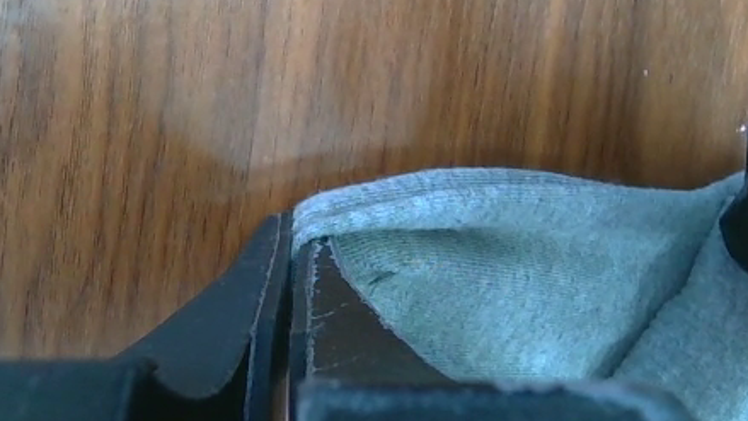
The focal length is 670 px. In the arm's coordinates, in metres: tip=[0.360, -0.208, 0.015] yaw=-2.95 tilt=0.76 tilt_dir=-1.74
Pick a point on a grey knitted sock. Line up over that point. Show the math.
Grey knitted sock: at (512, 275)
Spot straight below the gripper: (288, 226)
Offset right in the image ~ 0.059 m
Offset up in the image ~ -0.018 m
Image right, in the arm's axes = (cos(yaw), sin(yaw)) = (cos(-2.95), sin(-2.95)) = (-0.982, -0.190)
Image up, in the arm's axes = (-sin(yaw), cos(yaw)) = (0.190, -0.982)
Move = offset right * image right + offset up * image up = 0.059 * (-0.982, -0.190) + (-0.018) * (0.190, -0.982) = (-0.061, 0.006) m
New position = tip + move = (0.360, -0.208) + (-0.061, 0.006) = (0.299, -0.202) m
Length of the move = sqrt((-0.061)**2 + 0.006**2) = 0.061 m
Already lined up (within 0.02 m)? 0.061 >= 0.02, so no
